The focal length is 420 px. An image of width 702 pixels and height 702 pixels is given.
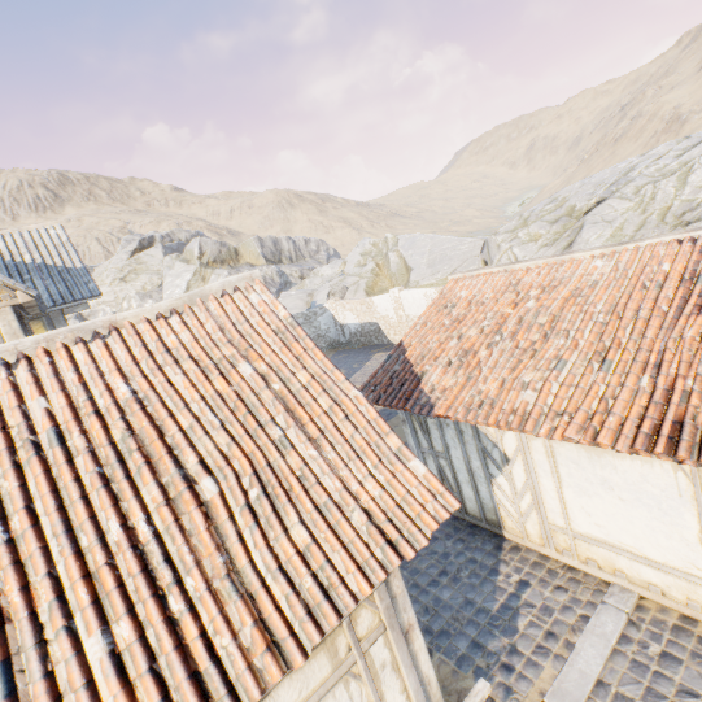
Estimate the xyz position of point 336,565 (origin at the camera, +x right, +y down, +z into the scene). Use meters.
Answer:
(-0.13, 1.98, 4.01)

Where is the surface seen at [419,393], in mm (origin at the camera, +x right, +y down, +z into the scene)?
(1215, 732, 7327)

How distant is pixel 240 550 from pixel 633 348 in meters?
5.24

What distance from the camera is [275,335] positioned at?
5.65 metres

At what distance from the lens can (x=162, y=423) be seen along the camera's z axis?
4613 millimetres

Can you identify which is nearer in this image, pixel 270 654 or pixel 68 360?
pixel 270 654

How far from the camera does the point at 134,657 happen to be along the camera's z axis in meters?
3.32

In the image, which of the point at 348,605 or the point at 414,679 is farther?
the point at 414,679

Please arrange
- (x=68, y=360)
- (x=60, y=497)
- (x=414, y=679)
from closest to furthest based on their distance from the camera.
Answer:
(x=60, y=497) → (x=414, y=679) → (x=68, y=360)

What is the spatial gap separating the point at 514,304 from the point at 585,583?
465cm

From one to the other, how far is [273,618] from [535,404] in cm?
396

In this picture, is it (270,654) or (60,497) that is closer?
(270,654)

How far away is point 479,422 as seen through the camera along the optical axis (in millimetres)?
5955

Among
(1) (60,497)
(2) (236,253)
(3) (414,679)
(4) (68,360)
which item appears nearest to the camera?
(1) (60,497)

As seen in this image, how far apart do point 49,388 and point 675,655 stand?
8.06 meters

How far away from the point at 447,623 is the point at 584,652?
1.94 metres

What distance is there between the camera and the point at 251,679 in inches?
132

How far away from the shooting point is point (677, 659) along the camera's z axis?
5256 millimetres

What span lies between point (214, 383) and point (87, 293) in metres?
11.0

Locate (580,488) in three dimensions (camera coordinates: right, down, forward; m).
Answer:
(3.41, 2.02, 6.22)

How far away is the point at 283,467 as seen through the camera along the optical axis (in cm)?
448

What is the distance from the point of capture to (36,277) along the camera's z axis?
43.9ft

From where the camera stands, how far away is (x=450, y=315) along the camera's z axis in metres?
8.83
